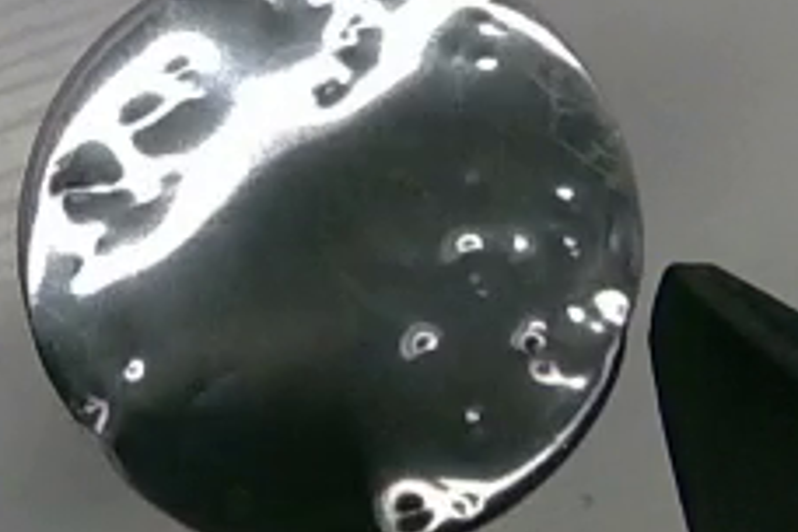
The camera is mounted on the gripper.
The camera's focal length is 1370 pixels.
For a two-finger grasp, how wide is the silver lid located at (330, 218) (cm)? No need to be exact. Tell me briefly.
The silver lid located at (330, 218) is roughly 5 cm across.
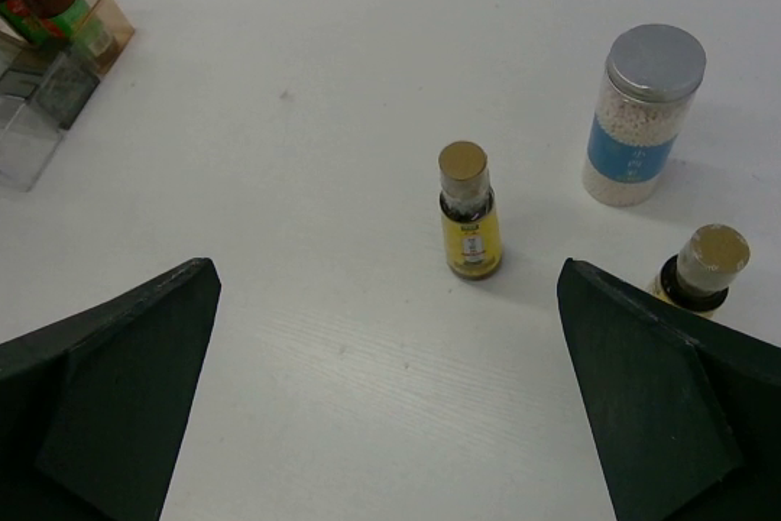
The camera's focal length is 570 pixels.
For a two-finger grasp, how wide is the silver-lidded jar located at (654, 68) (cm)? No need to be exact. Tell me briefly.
The silver-lidded jar located at (654, 68) is roughly 6 cm across.
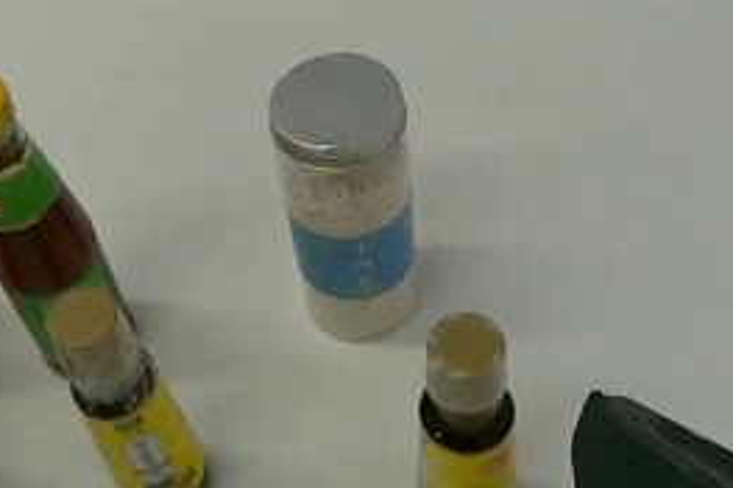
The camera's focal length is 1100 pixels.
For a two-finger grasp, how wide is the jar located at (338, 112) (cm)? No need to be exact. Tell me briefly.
The jar located at (338, 112) is roughly 6 cm across.
